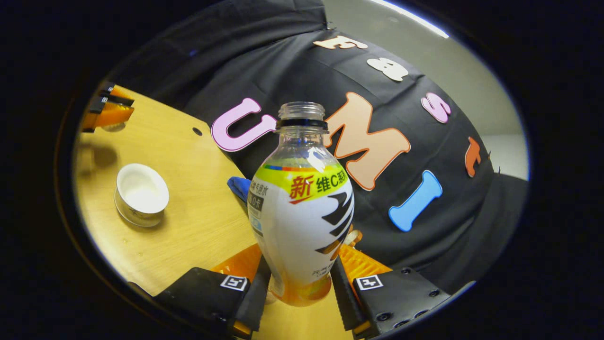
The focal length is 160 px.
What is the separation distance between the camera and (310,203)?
0.063 metres

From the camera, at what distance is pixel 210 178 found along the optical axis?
16.25 inches

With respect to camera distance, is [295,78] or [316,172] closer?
[316,172]

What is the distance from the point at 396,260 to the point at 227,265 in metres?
0.691

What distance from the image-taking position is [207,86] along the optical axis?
0.618 meters

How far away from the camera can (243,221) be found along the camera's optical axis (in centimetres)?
37.1

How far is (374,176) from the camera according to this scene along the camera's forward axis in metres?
0.517

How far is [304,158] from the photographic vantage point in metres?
0.072

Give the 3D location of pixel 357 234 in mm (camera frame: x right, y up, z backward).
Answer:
(159, -208, -375)

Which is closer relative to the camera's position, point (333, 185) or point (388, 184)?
point (333, 185)

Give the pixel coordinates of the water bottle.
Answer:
(302, 207)

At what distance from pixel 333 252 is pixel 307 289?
0.154 feet

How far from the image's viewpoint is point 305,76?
23.76 inches

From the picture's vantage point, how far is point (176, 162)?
1.054ft

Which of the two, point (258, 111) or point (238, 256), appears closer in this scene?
point (238, 256)

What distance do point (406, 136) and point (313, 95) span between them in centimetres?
44.1

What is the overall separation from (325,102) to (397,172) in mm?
431

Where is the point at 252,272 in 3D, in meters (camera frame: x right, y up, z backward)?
(-0.032, -0.075, -0.073)
